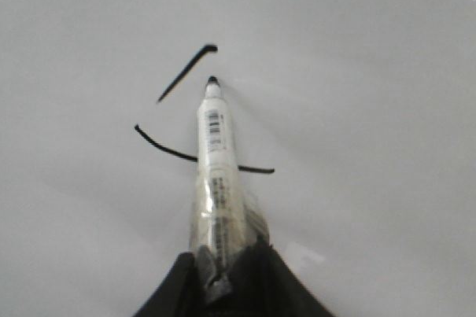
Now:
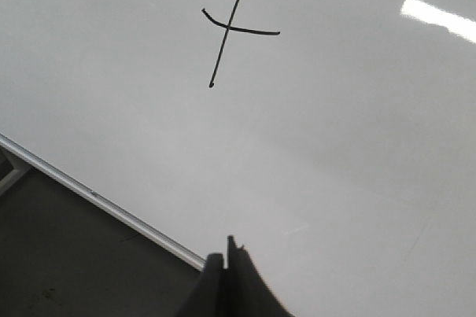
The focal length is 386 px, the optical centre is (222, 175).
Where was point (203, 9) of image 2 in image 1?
[136, 126]
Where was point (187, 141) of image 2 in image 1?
hidden
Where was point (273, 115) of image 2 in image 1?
hidden
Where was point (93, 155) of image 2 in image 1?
[20, 304]
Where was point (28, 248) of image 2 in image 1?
hidden
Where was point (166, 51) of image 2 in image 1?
[89, 183]
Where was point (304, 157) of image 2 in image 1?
out of view
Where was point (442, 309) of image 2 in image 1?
out of view
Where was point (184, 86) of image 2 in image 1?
[126, 234]
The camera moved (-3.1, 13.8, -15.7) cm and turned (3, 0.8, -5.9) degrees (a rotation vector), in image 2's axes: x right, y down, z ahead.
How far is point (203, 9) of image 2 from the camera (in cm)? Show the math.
Same point in image 1: (136, 126)
Lens distortion: small
Corrected for the turn = (136, 126) rotated by (-3, -0.8, 5.9) degrees = (135, 137)
Parallax in y = 137 - 9 = 128 px
Pixels from centre = 137 - 175 = -38 px
Depth = (focal length * move down - pixels from centre * move ahead) / parallax = (386 * 13.8 - (-38) * (-15.7)) / 128 = (5326.8 - 596.6) / 128 = 4730.2 / 128 = 37.0 cm
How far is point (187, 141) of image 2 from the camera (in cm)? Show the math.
Same point in image 1: hidden, so can't triangulate
Depth ≈ 42.7 cm
